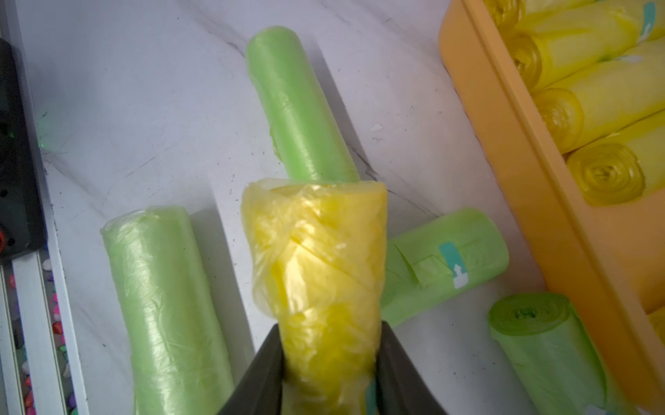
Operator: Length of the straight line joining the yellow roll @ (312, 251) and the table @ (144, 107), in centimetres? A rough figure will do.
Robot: 23 centimetres
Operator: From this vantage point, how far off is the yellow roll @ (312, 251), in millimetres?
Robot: 74 millimetres
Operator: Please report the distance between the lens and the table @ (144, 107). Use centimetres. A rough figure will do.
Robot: 21 centimetres
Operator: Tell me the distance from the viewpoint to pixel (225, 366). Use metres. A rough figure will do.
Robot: 0.16 metres
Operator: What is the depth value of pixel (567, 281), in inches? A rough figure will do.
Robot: 6 inches
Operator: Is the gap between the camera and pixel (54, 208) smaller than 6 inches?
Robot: no
